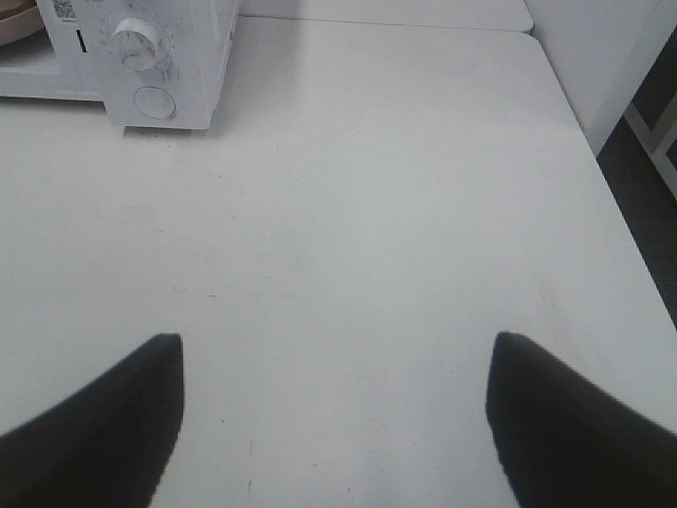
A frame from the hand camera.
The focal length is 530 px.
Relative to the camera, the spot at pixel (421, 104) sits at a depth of 23.1 inches.
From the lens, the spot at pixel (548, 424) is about 3.7 inches away.
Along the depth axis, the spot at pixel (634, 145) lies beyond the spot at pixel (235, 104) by 44.5 inches.
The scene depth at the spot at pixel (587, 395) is 3.6 inches.
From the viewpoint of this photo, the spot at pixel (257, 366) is 14.9 inches away.
